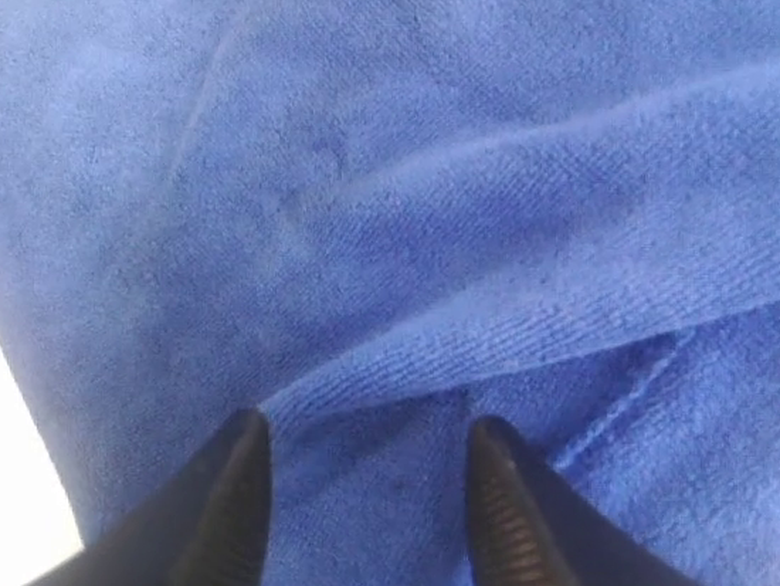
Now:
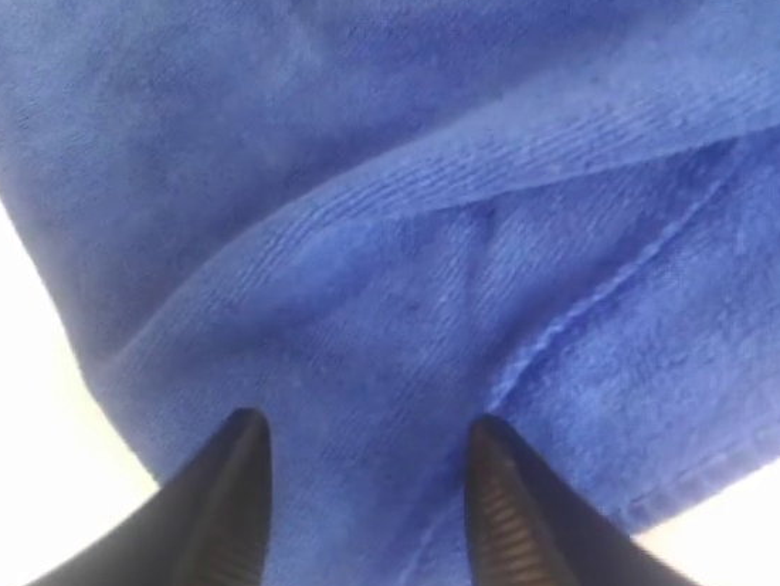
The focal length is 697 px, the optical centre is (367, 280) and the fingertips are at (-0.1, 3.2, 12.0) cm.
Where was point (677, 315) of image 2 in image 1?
[646, 493]
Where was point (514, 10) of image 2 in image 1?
[470, 215]
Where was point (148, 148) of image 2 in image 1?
[152, 335]
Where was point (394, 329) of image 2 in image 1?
[383, 509]
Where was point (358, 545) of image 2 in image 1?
out of view
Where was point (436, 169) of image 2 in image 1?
[406, 364]
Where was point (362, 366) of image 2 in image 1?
[354, 547]
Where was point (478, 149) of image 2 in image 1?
[443, 346]
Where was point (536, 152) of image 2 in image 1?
[495, 349]
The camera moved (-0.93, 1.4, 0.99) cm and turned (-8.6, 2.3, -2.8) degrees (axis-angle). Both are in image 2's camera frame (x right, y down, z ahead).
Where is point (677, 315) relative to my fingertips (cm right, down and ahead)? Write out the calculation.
Same point in image 1: (646, 493)
Lens distortion: small
Without the rotation = (646, 493) rotated by (8.6, -2.3, 2.8) degrees = (597, 393)
Disparity in x = 597 - 677 = -80 px
Pixels from centre = 597 - 367 = 230 px
Depth = (focal length × move right - pixels from centre × move ahead) / disparity = (697 × (-0.93) - 230 × 0.99) / (-80) = (-648.21 - 227.7) / (-80) = -875.91 / (-80) = 10.9 cm
Right of the camera = (x - centre x) × depth / focal length = (677 - 367) × 10.9 / 697 = 4.8 cm
Down from the camera = (y - centre y) × depth / focal length = (315 - 280) × 10.9 / 697 = 0.5 cm
Offset = (right, down, depth) - fingertips = (4.8, 0.5, 10.9) - (-0.1, 3.2, 12.0) = (4.9, -2.7, -1.1) cm
Would closing now pinch that exact spot? no
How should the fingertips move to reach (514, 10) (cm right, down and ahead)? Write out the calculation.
Same point in image 1: (470, 215)
Lens distortion: small
Without the rotation = (470, 215) rotated by (8.6, -2.3, 2.8) degrees = (449, 112)
Disparity in y = 112 - 10 = 102 px
Pixels from centre = 112 - 280 = -168 px
Depth = (focal length × move down - pixels from centre × move ahead) / disparity = (697 × 1.4 - (-168) × 0.99) / 102 = (975.8 - (-166.32)) / 102 = 1142.12 / 102 = 11.2 cm
Right of the camera = (x - centre x) × depth / focal length = (514 - 367) × 11.2 / 697 = 2.4 cm
Down from the camera = (y - centre y) × depth / focal length = (10 - 280) × 11.2 / 697 = -4.3 cm
Offset = (right, down, depth) - fingertips = (2.4, -4.3, 11.2) - (-0.1, 3.2, 12.0) = (2.5, -7.5, -0.8) cm
Would closing now pinch that exact spot? no
